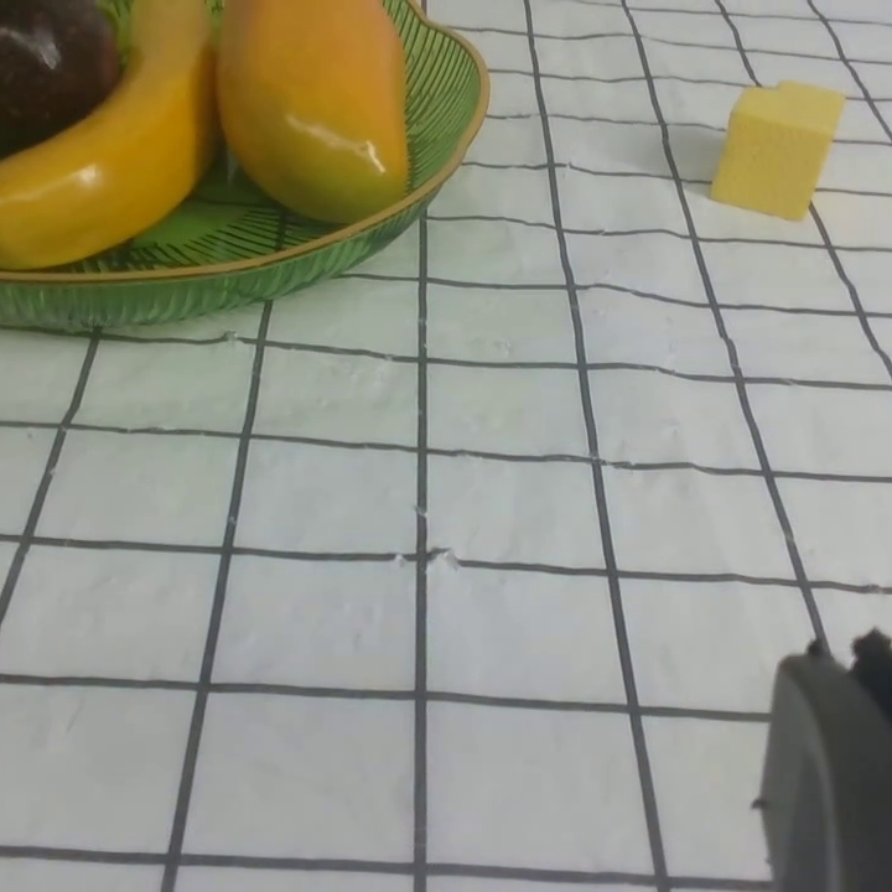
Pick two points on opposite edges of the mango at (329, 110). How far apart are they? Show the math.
True size ≈ 6.0 cm
Edges: (221, 115), (404, 107)
Size in pixels = sqrt((404 - 221)^2 + (115 - 107)^2) = 183 px
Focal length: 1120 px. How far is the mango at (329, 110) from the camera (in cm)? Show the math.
Depth = focal length * true size / size in pixels = 1120 * 6.0 / 183 = 36.7 cm
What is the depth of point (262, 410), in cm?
32.4
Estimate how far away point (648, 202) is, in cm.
41.7
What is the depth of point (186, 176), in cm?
37.5
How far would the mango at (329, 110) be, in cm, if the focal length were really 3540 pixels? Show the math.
Depth = focal length * true size / size in pixels = 3540 * 6.0 / 183 = 116.1 cm
